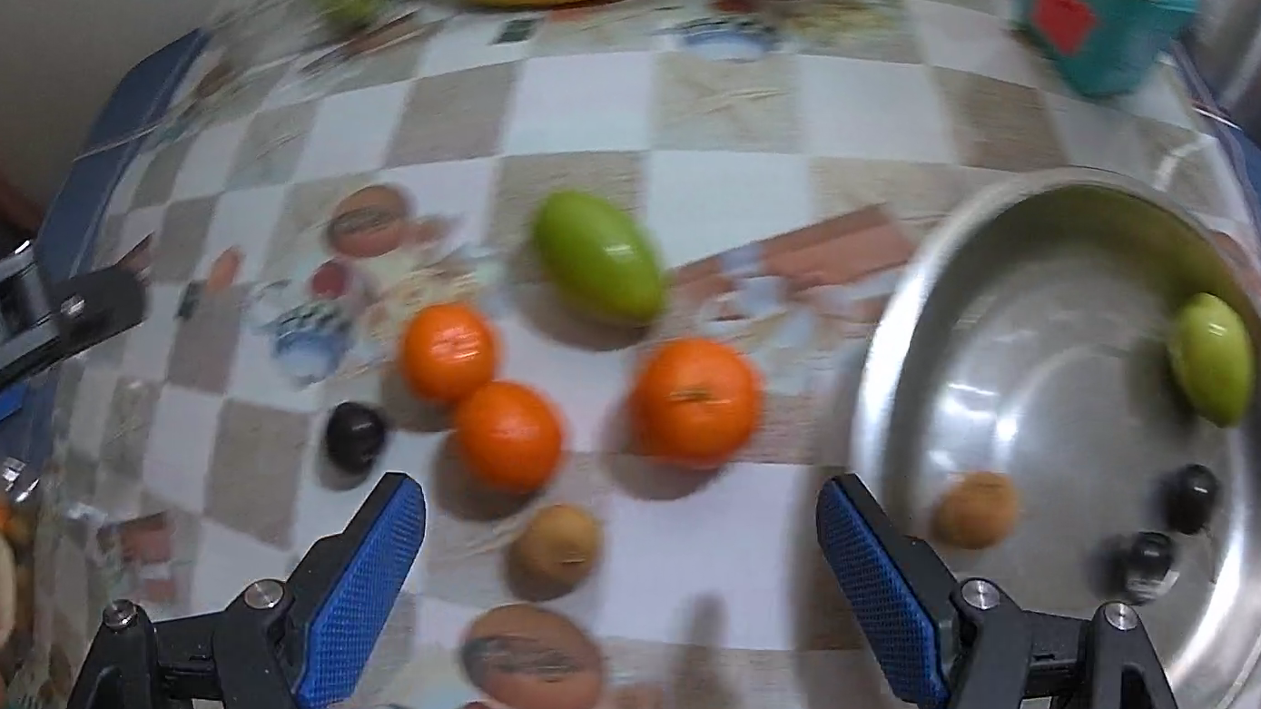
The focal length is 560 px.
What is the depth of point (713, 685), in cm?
14.8
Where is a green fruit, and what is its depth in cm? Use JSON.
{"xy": [602, 265], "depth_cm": 17.5}
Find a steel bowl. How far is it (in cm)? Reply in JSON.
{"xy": [909, 324], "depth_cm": 14.7}
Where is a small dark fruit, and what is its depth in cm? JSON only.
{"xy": [356, 435], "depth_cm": 18.2}
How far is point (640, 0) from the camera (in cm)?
26.2
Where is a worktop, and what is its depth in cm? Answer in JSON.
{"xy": [710, 179], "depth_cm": 21.2}
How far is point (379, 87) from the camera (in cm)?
27.4
